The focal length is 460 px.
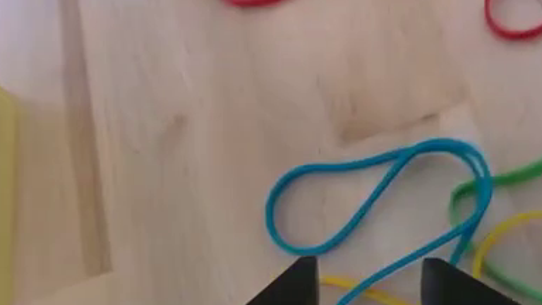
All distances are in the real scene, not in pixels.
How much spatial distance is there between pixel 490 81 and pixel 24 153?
17.7 centimetres

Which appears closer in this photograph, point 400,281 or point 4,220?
point 400,281

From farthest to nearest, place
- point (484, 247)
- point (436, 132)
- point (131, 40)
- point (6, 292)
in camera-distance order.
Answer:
point (131, 40) > point (6, 292) > point (436, 132) > point (484, 247)

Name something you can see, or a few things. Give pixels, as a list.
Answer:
- blue band (405, 261)

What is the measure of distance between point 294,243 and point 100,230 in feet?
0.24

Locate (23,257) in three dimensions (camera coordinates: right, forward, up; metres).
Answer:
(-0.090, 0.176, -0.039)

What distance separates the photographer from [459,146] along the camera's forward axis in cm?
12.7

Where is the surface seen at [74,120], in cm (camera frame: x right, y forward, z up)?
(-7.7, 19.3, 1.2)

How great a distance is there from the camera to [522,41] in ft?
0.46

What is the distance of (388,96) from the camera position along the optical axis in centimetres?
15.0

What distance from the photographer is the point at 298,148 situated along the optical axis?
154mm

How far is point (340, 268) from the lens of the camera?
0.13m

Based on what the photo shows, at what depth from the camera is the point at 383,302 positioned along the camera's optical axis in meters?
0.13

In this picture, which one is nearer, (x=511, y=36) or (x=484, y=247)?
(x=484, y=247)

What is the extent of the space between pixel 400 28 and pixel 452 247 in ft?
0.26

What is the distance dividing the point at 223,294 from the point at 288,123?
60 millimetres

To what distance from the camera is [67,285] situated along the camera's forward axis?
0.17 meters

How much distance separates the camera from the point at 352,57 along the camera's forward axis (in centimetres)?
16.0
